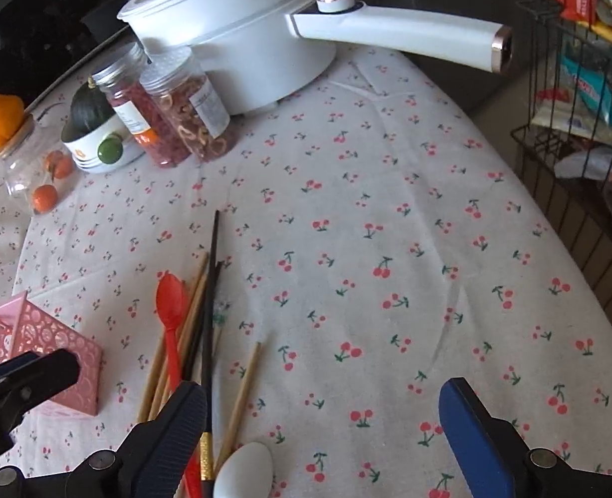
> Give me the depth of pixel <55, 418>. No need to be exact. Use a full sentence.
Pixel <55, 418> lies at roughly 27 centimeters from the camera.
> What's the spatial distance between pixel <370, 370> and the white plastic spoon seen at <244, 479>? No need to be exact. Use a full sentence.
In the real scene, pixel <370, 370> and the white plastic spoon seen at <244, 479> are separated by 11 centimeters, point to point.
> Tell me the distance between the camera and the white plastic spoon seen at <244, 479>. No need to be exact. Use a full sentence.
Along the camera's viewing axis, the white plastic spoon seen at <244, 479> is 19 centimeters out.
